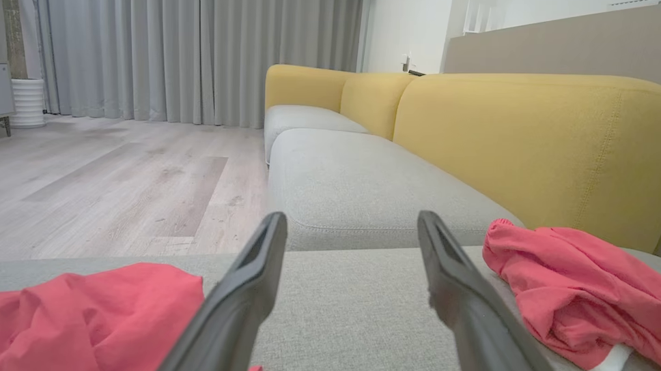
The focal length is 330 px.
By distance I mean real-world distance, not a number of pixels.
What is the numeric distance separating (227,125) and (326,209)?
3.111m

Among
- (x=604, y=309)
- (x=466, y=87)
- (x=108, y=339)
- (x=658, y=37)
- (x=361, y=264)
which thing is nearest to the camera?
(x=108, y=339)

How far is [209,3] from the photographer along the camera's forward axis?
3.171 meters

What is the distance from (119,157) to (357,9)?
2.632 meters

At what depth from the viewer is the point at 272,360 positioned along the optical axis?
247mm

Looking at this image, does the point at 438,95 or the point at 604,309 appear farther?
the point at 438,95

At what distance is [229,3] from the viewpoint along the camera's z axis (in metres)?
3.203

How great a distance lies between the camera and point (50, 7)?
2.931 m

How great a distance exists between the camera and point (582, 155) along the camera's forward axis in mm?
673

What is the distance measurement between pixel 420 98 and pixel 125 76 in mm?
2964

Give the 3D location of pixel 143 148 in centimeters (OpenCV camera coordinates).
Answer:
(-125.0, -24.8, 230.8)

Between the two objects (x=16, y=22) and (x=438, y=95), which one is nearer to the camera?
(x=438, y=95)

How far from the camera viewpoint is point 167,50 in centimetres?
321.3

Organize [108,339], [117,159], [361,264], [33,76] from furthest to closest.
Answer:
[33,76] → [117,159] → [361,264] → [108,339]

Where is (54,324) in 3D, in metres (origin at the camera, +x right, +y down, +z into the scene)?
(-0.159, 0.080, 0.193)

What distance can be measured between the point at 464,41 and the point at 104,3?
3.101 metres

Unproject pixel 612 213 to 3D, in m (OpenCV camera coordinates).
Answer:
(0.612, 0.061, 0.673)

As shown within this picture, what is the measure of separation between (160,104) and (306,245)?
3288 millimetres

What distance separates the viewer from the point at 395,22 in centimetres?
250.6

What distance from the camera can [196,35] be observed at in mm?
3224

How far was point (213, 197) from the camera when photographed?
157.6 cm

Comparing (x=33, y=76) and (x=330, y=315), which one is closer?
(x=330, y=315)

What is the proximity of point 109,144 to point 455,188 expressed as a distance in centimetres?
234.7
